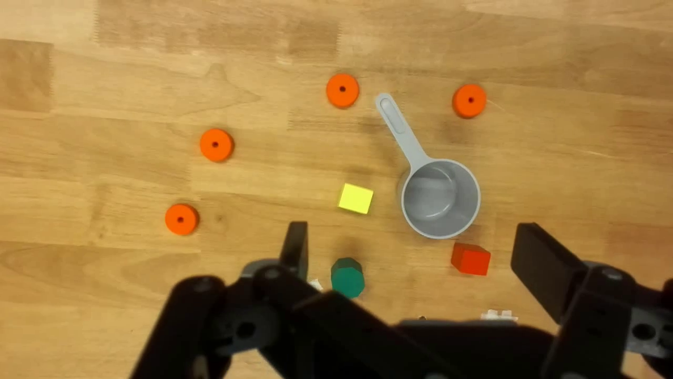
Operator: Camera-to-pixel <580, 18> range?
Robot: Somewhere near 44.8 cm.
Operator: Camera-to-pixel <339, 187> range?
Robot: Somewhere near 46.3 cm.
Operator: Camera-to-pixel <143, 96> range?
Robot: Somewhere near 43.9 cm.
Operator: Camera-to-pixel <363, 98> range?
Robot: Somewhere near 45.0 cm.
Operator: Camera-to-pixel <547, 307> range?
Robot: Somewhere near 13.5 cm.
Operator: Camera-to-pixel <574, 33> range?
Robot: Somewhere near 45.0 cm.
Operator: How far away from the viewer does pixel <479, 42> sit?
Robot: I'd say 44.7 cm.
